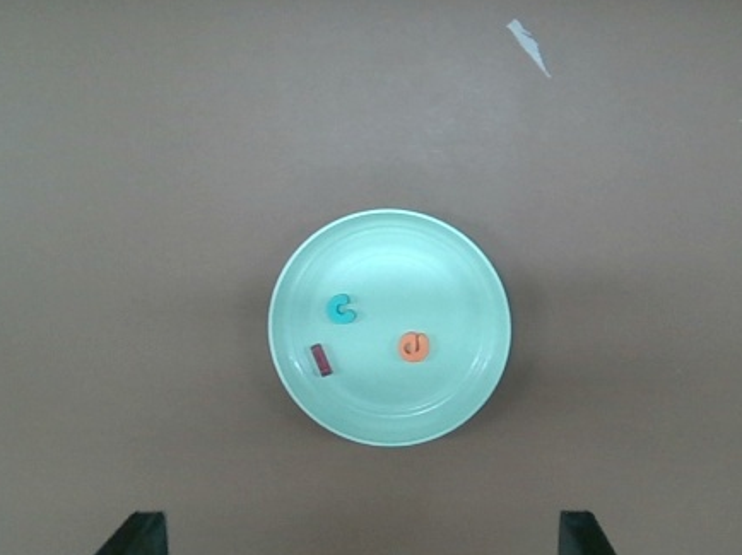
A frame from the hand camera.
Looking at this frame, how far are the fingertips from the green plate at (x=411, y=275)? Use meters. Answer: approximately 0.394 meters
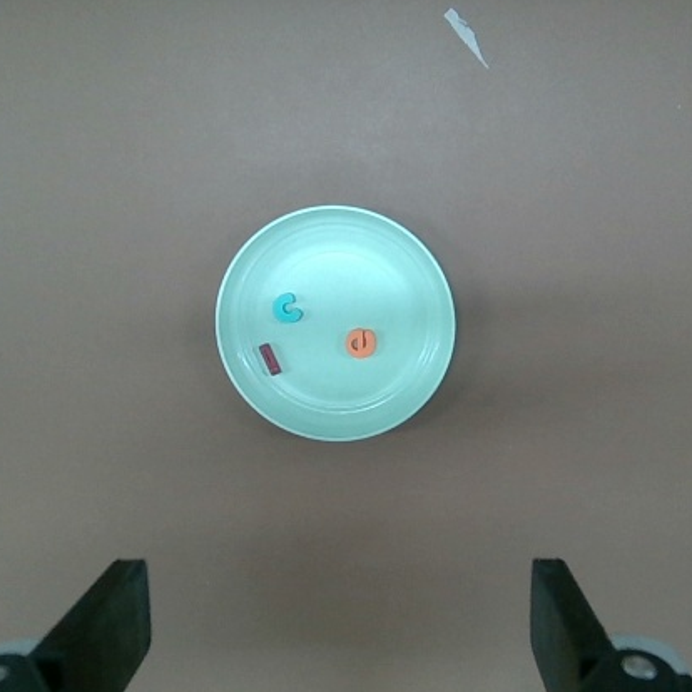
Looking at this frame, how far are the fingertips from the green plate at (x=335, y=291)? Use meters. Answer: approximately 0.396 meters
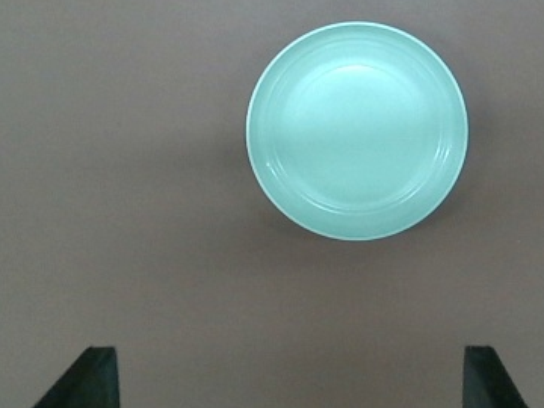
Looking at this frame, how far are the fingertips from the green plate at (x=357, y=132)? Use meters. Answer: approximately 0.385 meters
